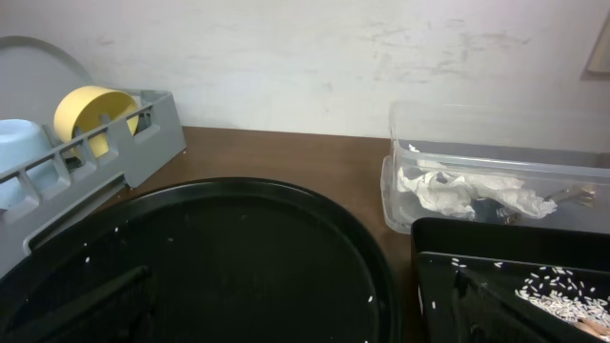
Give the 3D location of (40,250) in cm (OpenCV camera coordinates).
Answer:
(-26.6, 8.1, 31.1)

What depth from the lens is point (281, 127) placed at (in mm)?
636

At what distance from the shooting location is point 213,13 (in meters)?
0.547

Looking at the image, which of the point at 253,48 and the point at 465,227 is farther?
the point at 253,48

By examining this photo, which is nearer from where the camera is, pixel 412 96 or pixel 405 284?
pixel 405 284

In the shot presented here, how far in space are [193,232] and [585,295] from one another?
39.8 centimetres

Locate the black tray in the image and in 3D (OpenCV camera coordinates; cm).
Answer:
[296,314], at (-0.5, 12.5, 26.6)

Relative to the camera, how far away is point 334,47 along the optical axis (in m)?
0.538

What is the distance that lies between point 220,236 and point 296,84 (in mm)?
342

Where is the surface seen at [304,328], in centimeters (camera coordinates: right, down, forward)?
(0.2, 13.0, 25.4)

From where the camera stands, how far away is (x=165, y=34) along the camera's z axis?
0.581 metres

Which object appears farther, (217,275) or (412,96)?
(412,96)

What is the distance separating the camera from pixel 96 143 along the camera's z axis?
15.53 inches

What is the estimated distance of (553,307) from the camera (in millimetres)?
273

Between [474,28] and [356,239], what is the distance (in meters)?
0.395

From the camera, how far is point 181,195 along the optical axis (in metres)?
0.419

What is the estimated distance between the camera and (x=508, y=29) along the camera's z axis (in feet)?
1.562

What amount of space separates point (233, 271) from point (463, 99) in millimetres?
481
